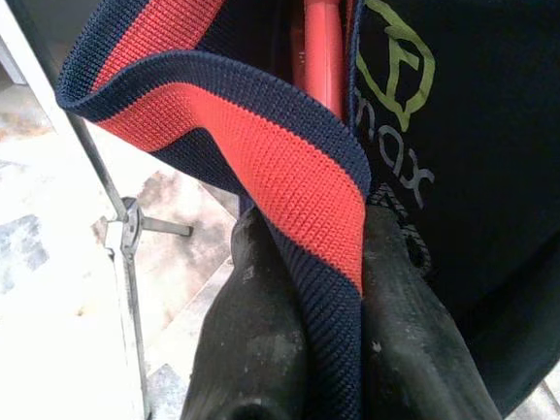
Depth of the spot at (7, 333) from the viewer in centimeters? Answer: 74.2
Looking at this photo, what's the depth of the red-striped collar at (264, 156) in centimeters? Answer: 5.6
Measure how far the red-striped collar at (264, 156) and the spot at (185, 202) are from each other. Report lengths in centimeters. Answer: 90.9
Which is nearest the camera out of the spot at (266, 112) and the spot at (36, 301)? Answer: spot at (266, 112)
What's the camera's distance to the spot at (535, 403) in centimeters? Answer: 70.9
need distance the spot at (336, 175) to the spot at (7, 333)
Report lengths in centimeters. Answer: 89.1
